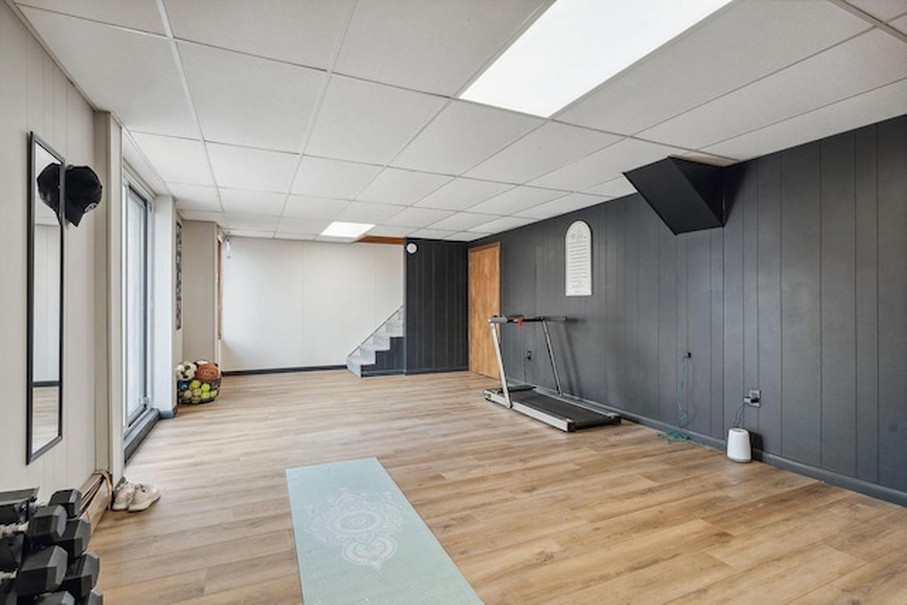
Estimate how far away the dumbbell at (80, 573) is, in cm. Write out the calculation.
Edge pixels: (93, 553), (75, 600)
Actual span: about 12.5 cm
Apparent span = sqrt((93 - 75)^2 + (600 - 553)^2) = 50 px
Focal length: about 440 px
Distance from the camera = focal length * actual span / apparent span = 440 * 12.5 / 50 = 110.0 cm
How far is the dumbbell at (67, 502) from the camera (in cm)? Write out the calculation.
Edge pixels: (47, 503), (83, 503)
Actual span: about 9.5 cm
Apparent span = 83 - 47 = 36 px
Distance from the camera = focal length * actual span / apparent span = 440 * 9.5 / 36 = 116.1 cm
